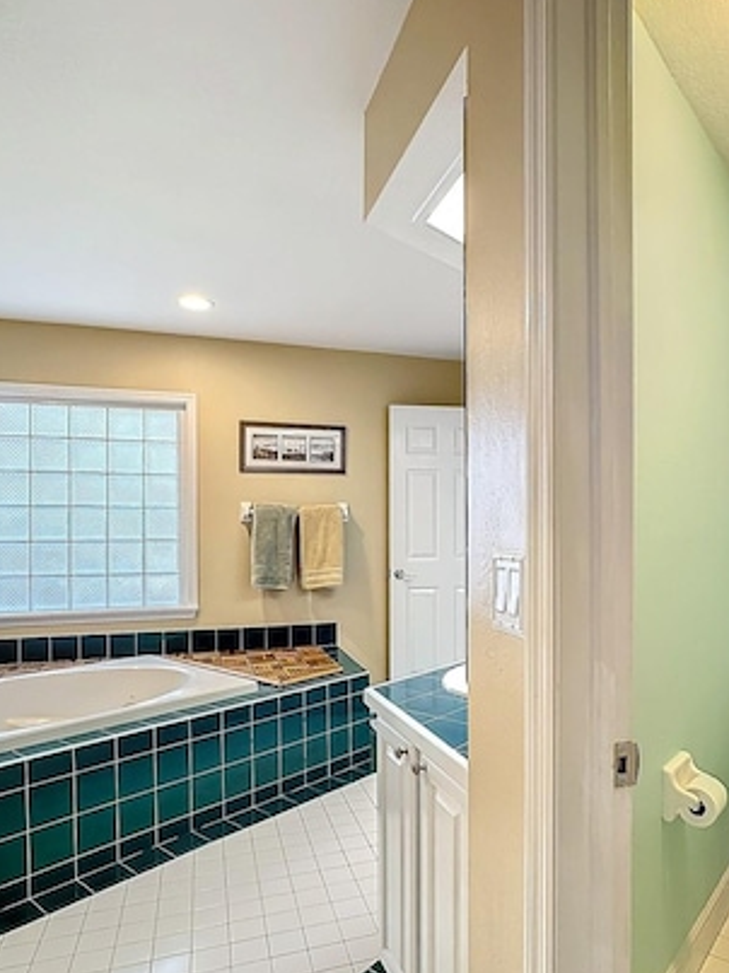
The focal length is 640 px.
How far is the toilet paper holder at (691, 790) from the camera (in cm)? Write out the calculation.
Endpoints: (688, 751), (688, 826)
Physical size ≈ 17.3 cm
Apparent size = 826 − 751 = 75 px
Depth = focal length × physical size ÷ apparent size = 640 × 17.3 ÷ 75 = 147.6 cm
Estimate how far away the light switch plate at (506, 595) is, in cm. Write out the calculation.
Endpoints: (508, 555), (507, 632)
Physical size ≈ 11.2 cm
Apparent size = √((508 − 507)² + (632 − 555)²) = 77 px
Depth = focal length × physical size ÷ apparent size = 640 × 11.2 ÷ 77 = 93.1 cm
